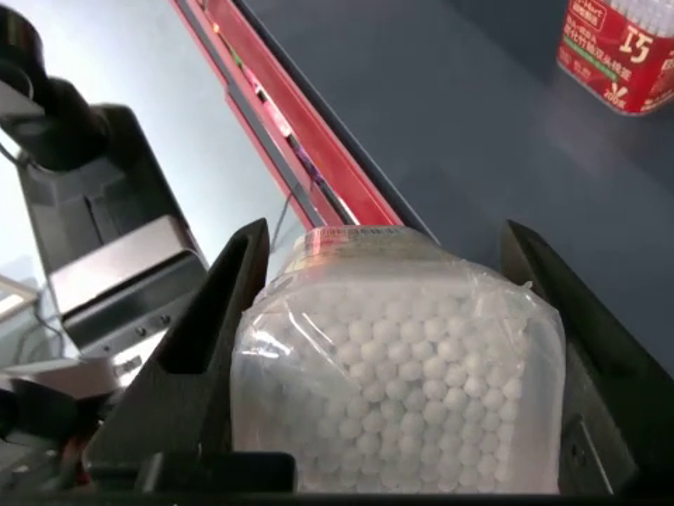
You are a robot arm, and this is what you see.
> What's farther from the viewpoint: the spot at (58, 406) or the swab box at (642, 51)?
It would be the spot at (58, 406).
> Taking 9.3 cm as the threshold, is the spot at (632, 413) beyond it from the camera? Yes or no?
No
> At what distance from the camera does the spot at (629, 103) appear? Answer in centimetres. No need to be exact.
29 cm from the camera.
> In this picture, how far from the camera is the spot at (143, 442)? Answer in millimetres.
It's 69 mm away.
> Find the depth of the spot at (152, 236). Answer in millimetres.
488 mm, roughly.
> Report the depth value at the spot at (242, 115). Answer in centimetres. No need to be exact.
I'd say 158 cm.
